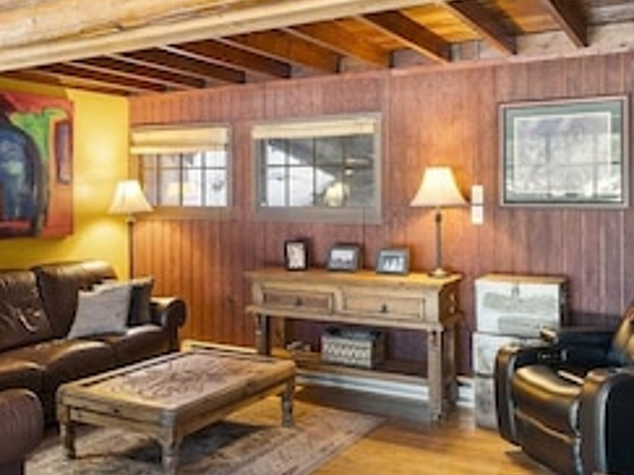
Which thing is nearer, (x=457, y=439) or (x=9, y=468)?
(x=9, y=468)

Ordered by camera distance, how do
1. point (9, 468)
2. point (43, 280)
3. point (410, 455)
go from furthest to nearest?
1. point (43, 280)
2. point (410, 455)
3. point (9, 468)

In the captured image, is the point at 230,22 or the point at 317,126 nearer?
the point at 230,22

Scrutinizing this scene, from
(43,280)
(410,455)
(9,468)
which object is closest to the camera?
(9,468)

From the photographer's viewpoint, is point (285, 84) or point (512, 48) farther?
point (285, 84)

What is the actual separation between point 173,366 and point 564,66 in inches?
120

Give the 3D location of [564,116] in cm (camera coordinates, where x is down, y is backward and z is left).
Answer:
(-78, -493, -155)

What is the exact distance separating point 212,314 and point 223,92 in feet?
5.98

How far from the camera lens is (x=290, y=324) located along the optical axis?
19.6 ft

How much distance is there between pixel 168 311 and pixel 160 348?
0.92ft

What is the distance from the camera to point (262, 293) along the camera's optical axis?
214 inches

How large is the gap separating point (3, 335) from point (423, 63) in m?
3.32

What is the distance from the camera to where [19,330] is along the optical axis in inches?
193

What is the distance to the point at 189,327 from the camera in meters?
6.40

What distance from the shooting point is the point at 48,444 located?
13.6ft

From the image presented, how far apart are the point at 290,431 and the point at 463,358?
4.82ft

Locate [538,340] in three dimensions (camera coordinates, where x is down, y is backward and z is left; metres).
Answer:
(0.58, -4.51, -1.25)

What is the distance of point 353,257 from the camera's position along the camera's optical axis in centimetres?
544

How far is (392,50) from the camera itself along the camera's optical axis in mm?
5286

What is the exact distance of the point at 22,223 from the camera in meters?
5.50

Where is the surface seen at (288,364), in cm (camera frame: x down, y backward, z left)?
(72, -440, 18)

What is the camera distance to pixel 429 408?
4904mm

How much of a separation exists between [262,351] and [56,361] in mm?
1557
